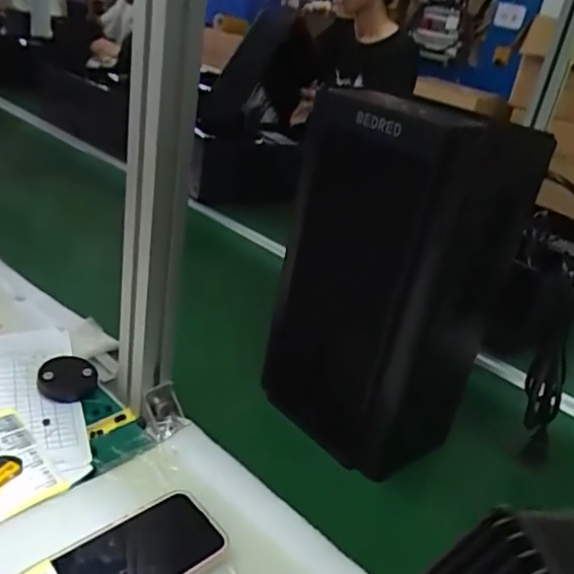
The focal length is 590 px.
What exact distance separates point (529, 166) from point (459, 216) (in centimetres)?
7.3

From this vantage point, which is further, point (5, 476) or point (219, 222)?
point (219, 222)

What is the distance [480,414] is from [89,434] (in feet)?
1.533

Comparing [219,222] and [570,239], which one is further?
[219,222]

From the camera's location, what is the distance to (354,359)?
1.951 ft

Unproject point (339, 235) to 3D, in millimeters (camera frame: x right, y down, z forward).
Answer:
(50, -49, 562)

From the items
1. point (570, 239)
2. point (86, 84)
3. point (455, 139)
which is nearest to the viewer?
point (455, 139)

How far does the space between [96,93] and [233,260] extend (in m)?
0.674

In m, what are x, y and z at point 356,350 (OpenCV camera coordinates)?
(0.070, 0.064, 0.591)

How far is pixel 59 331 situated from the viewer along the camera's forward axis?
689 millimetres

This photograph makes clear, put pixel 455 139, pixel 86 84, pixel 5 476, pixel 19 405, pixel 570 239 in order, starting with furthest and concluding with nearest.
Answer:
1. pixel 86 84
2. pixel 570 239
3. pixel 19 405
4. pixel 5 476
5. pixel 455 139

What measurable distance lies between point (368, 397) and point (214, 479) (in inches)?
6.83

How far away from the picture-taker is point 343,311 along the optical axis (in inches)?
23.21

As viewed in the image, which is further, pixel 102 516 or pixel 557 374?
pixel 557 374

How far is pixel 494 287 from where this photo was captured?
0.582 m

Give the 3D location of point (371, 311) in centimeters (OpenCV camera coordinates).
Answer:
(8.3, 2.4, 57.1)

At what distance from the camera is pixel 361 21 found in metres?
1.747

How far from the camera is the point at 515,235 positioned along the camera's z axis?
0.539 metres

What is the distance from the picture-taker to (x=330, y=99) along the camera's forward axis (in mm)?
518

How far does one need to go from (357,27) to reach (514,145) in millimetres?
1501

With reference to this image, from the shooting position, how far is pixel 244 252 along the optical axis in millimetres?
1196

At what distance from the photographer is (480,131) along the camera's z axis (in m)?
0.441

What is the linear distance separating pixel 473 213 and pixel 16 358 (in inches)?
19.59
